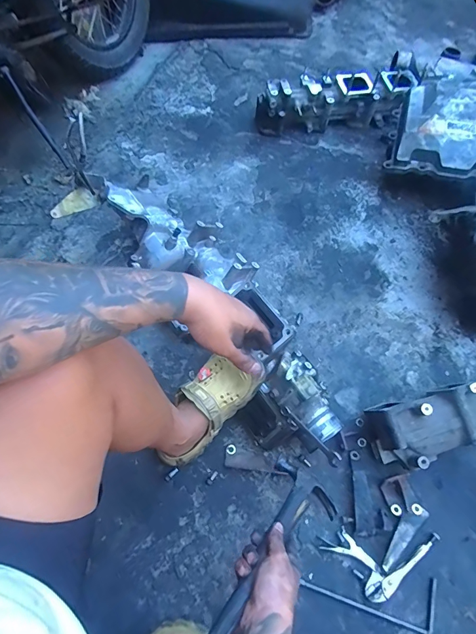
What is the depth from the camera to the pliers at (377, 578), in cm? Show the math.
Edge pixels: (368, 600), (437, 535)
True size parallel to the image plane ≈ 19.3 cm
Size in pixels = √((437 − 368)² + (600 − 535)²) = 95 px
Focal length ≈ 370 px
Distance from the camera = focal length × true size ÷ size in pixels = 370 × 19.3 ÷ 95 = 75.2 cm
